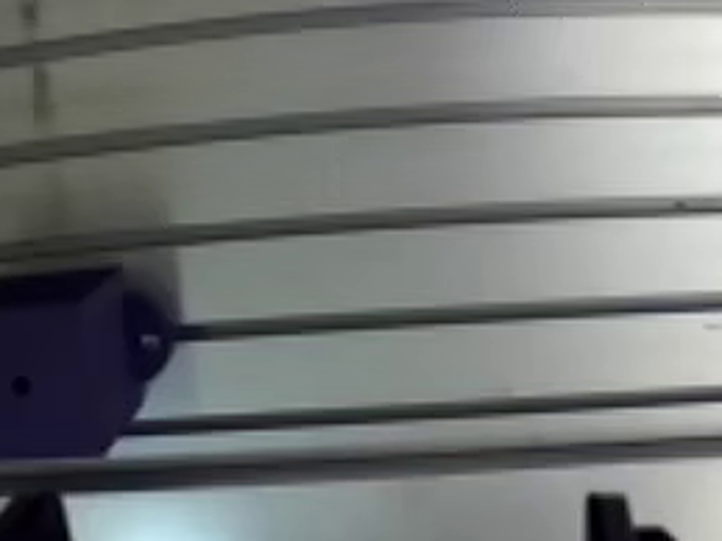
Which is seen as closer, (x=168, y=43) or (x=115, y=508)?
(x=168, y=43)

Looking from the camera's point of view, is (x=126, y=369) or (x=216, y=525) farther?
(x=216, y=525)

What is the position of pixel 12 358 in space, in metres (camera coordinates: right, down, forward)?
(-0.163, 0.037, 0.478)

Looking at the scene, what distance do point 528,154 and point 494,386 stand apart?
0.388ft

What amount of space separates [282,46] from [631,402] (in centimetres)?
25.1

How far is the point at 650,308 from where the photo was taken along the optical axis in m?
0.52

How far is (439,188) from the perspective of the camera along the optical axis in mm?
516

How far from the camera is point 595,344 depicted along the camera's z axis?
0.53m

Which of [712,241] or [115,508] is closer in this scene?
[712,241]

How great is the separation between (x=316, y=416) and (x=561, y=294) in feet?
0.46

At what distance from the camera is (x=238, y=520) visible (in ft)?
1.82

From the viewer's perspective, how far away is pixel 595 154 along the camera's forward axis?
0.51 metres

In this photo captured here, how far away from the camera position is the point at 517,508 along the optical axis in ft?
1.77

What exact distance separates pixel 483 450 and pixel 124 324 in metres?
0.19

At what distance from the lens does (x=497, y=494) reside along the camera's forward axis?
53.8 cm

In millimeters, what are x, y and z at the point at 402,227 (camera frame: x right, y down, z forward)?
(20, -21, 523)

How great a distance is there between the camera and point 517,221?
1.697 feet

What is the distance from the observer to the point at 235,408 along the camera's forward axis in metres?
0.55

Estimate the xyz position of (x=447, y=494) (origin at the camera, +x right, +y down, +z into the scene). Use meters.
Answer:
(0.044, 0.115, 0.541)

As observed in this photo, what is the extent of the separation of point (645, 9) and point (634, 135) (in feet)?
0.20

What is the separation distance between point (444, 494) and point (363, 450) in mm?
48
